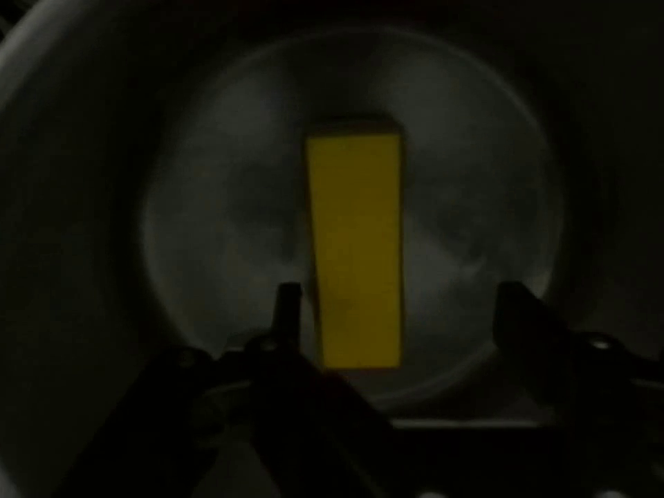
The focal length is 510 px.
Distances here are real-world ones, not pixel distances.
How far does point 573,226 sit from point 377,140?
8.5 centimetres

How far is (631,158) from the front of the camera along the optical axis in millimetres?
147

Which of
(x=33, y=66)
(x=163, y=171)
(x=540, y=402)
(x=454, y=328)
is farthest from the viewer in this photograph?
(x=454, y=328)

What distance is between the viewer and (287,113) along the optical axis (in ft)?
0.578

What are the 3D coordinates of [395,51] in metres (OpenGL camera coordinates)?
(0.021, 0.066, -0.171)

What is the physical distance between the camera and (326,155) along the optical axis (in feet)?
0.502

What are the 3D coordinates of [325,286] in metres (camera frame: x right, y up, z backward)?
(-0.002, -0.012, -0.170)

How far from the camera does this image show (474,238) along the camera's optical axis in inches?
7.85

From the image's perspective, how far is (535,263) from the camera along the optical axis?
7.91 inches

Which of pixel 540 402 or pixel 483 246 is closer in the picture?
pixel 540 402

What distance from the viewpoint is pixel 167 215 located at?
18.1cm

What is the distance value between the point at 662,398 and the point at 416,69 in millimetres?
119

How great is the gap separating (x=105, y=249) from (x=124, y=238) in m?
0.010

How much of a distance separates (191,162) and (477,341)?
13.5 centimetres

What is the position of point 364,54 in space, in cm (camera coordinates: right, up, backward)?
(1.1, 6.5, -17.1)

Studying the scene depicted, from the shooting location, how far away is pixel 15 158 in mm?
91

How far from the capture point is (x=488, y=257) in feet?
0.664

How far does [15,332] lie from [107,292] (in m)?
0.047

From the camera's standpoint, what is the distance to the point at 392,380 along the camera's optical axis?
0.219 m

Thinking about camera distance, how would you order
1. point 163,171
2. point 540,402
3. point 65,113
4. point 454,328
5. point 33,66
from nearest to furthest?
point 33,66 < point 65,113 < point 540,402 < point 163,171 < point 454,328

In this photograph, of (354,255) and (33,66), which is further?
(354,255)

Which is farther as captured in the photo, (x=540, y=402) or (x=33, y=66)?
(x=540, y=402)

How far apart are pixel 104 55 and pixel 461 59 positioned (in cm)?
11.9
